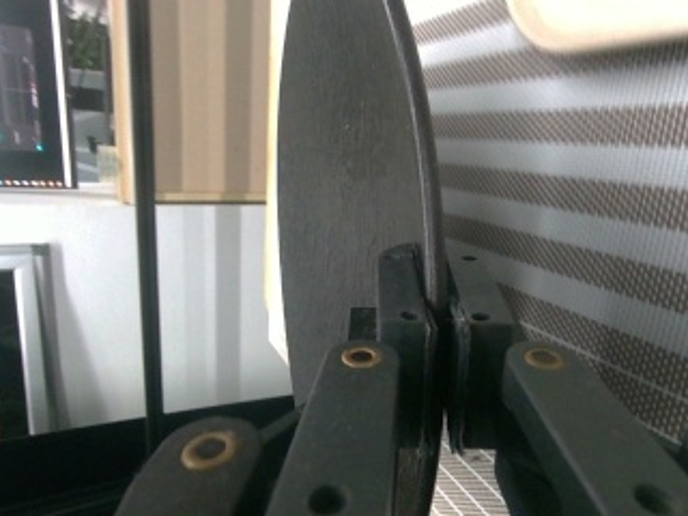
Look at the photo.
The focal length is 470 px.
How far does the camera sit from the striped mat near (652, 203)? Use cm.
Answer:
That's 12.9 cm.
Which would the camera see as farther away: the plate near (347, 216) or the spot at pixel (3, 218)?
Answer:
The spot at pixel (3, 218) is more distant.
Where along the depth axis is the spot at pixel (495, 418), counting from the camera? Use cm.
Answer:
Close to 7.9 cm.
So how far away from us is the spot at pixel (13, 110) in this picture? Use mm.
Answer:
Close to 1541 mm.
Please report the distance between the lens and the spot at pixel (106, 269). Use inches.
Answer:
The spot at pixel (106, 269) sits about 52.1 in away.
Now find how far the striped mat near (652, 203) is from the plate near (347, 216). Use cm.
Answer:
The distance is about 10.2 cm.
